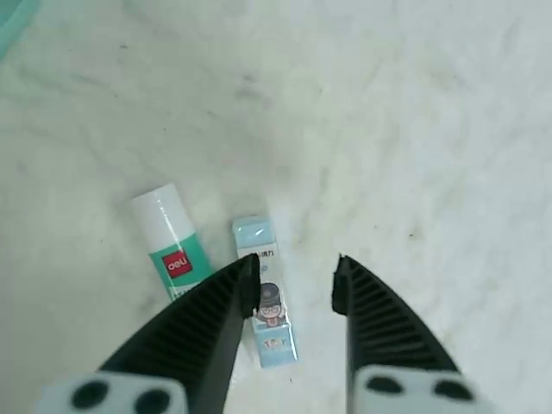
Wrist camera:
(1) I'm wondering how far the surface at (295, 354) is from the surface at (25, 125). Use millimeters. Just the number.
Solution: 145
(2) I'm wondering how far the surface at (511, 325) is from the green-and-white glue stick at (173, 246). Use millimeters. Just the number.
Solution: 155
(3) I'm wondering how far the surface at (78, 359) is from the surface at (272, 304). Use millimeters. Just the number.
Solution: 88
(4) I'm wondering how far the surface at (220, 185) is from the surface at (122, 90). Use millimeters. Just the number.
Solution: 53
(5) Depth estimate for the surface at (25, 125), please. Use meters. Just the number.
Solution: 0.155
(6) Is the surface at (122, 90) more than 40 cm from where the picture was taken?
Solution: Nope
